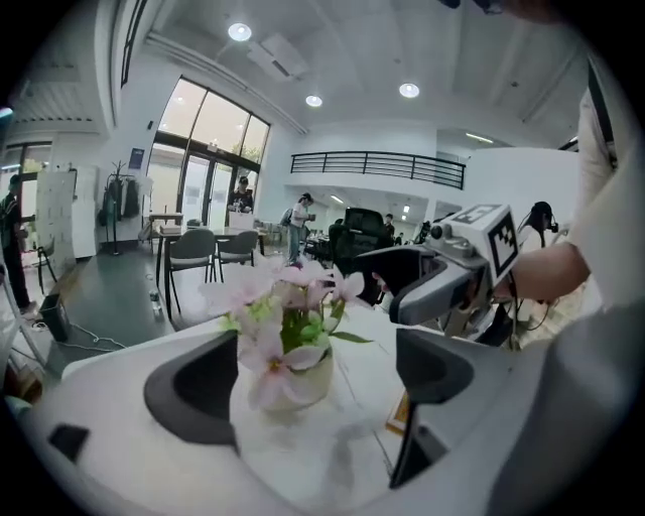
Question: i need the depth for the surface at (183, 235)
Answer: 0.98 m

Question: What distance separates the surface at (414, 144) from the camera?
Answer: 3.54 m

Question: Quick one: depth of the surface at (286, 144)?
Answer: 4.91 m

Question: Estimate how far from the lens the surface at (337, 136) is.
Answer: 4.52 m

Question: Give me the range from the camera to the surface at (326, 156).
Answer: 4.75 m

